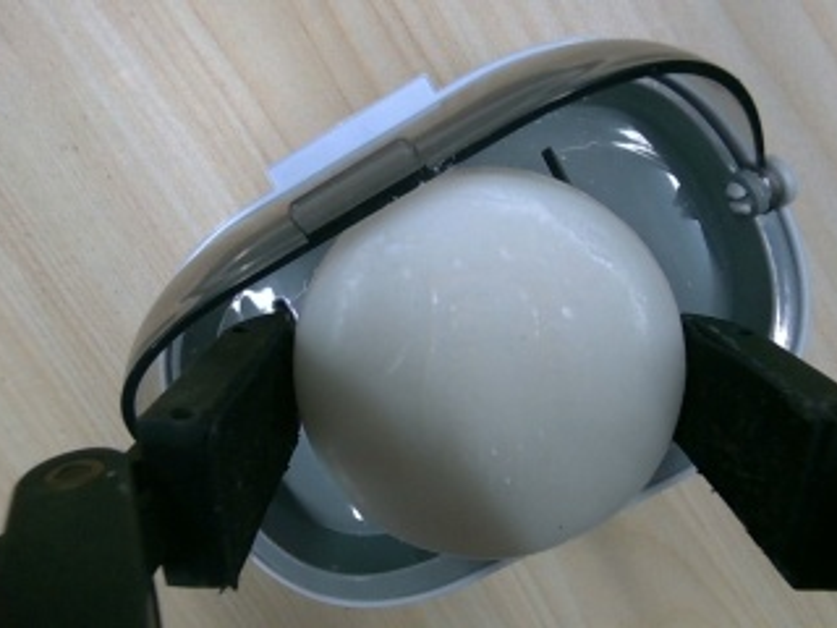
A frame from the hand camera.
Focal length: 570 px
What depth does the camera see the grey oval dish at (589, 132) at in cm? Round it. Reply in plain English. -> I'd say 11cm.
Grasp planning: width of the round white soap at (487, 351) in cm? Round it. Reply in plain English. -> Around 5cm, I'd say.
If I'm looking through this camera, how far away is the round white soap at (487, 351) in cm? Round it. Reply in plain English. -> Approximately 8cm.
